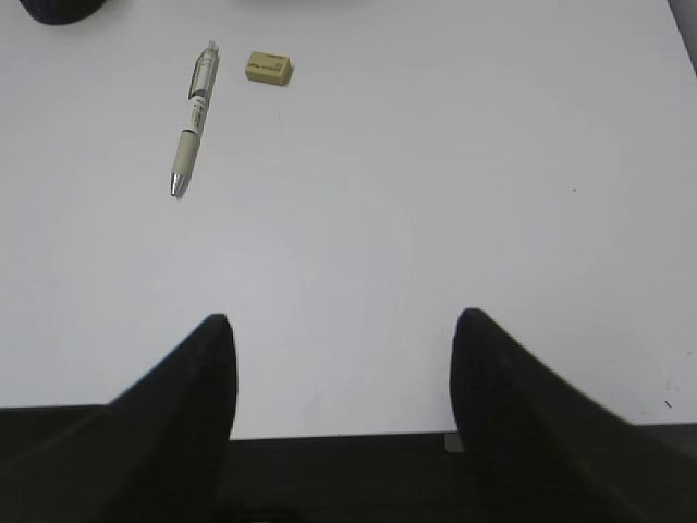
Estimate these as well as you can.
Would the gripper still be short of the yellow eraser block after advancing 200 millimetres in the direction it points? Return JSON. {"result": true}
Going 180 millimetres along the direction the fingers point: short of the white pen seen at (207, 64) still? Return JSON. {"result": true}
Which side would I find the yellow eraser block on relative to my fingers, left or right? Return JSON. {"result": "left"}
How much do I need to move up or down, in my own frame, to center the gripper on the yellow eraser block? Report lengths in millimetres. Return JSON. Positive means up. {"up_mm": 23}
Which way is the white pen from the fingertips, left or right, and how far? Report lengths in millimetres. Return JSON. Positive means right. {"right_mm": -104}
